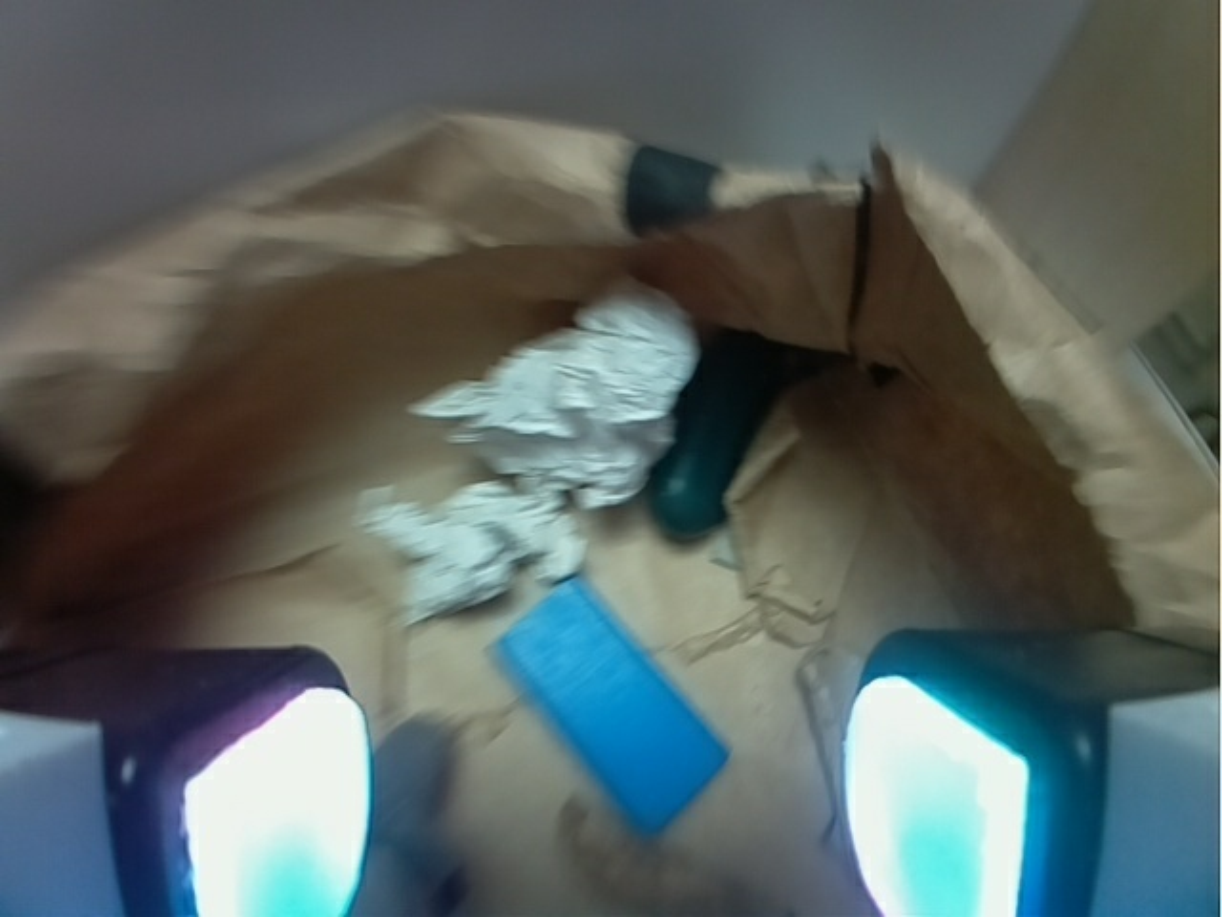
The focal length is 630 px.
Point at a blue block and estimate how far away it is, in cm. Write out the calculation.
Pixel: (604, 696)
Edge pixels: (531, 612), (690, 800)
Span in the image = √((690 - 531)² + (800 - 612)²) = 246 px
Real span ≈ 6.2 cm
Distance from the camera = focal length · real span / span in the image = 630 · 6.2 / 246 = 15.9 cm
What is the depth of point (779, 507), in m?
0.19
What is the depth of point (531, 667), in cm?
16.4
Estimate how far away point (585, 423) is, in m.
0.15
